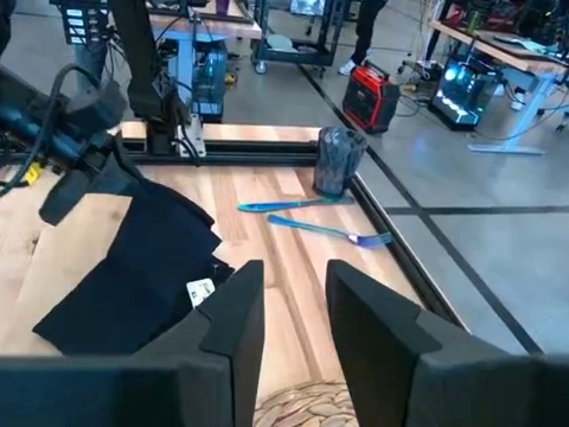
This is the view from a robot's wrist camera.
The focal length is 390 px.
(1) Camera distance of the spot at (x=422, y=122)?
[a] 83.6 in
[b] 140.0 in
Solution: b
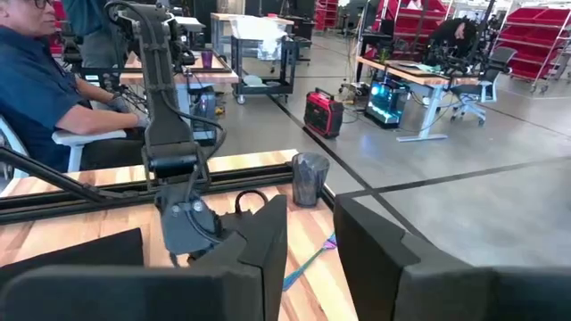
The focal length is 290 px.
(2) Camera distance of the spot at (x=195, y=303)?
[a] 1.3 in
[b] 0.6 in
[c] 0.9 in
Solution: a
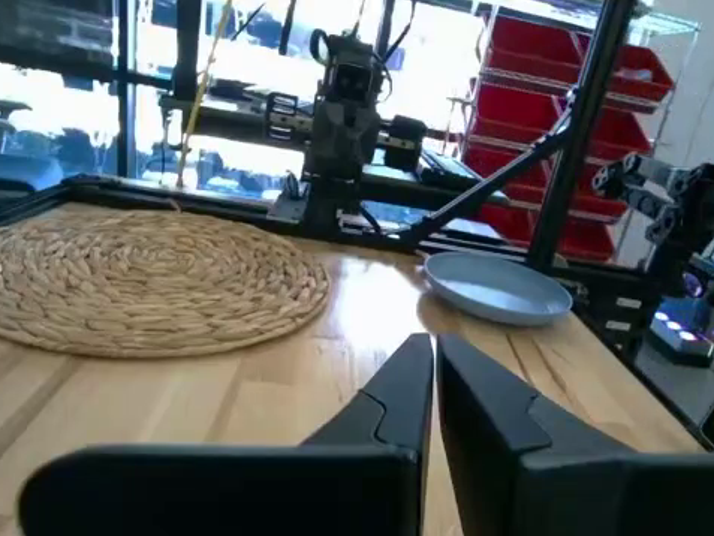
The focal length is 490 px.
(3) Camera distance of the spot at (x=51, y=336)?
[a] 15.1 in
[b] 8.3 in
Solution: a
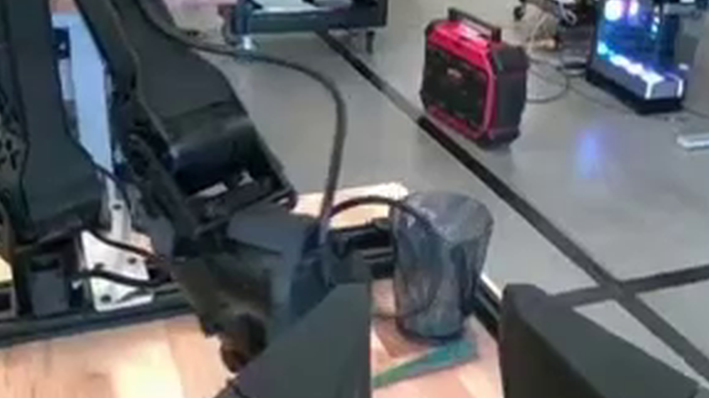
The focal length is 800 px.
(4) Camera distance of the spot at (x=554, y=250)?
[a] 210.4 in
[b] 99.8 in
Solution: b
